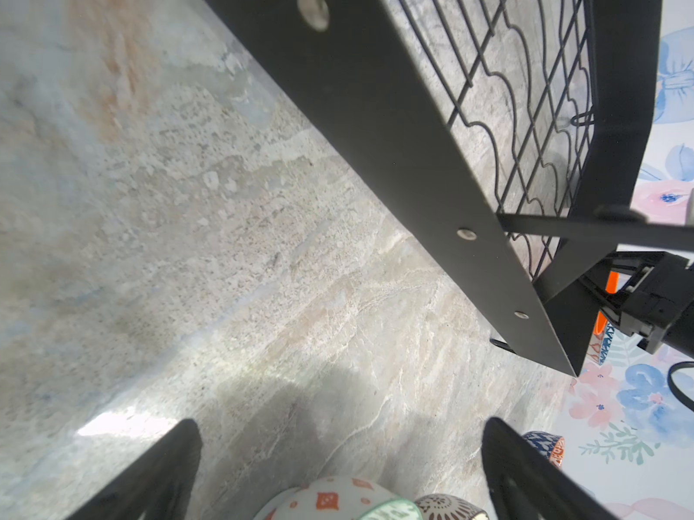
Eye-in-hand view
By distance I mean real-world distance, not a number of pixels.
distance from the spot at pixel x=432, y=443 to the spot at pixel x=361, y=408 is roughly thirteen centimetres
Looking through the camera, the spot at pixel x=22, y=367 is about eight centimetres away.
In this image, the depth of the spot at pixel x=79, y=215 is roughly nine centimetres.
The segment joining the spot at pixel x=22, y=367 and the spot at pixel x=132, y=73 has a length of nine centimetres.
